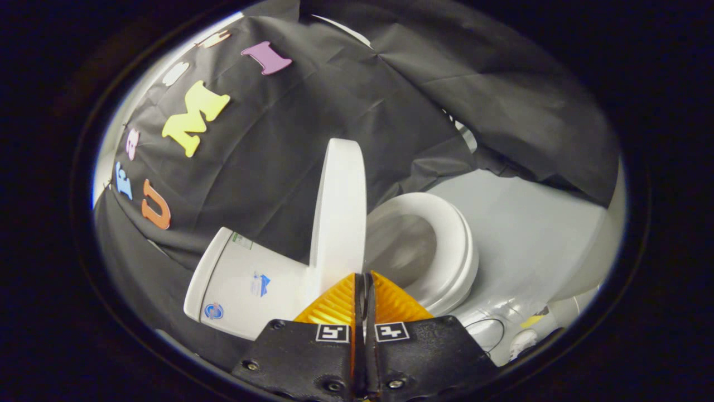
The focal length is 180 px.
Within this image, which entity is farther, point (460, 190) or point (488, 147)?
point (460, 190)

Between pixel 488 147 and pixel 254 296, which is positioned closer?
pixel 254 296

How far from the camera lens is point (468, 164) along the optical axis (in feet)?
2.89

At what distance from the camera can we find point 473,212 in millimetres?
720

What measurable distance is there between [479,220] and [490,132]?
43.0 centimetres

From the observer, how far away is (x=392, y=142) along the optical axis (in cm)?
87.4

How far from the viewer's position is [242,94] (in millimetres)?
534

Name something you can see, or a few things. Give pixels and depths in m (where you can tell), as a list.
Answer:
- black cloth wall [268, 157]: 0.759 m
- pale grey floor [530, 234]

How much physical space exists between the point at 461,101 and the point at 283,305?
0.93 meters

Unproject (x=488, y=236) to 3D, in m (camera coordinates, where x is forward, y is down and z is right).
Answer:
(0.579, 0.152, 0.512)

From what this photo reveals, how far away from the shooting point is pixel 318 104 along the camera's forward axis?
2.340 feet

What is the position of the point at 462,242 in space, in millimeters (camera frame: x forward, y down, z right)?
(263, 74, 169)

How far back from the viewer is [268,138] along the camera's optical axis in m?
0.71

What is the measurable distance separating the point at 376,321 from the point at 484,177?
1.01m

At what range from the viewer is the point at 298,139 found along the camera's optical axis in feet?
2.54

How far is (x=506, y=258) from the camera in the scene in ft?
1.50

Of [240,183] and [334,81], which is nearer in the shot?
[334,81]

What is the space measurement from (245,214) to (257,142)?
1.490 feet
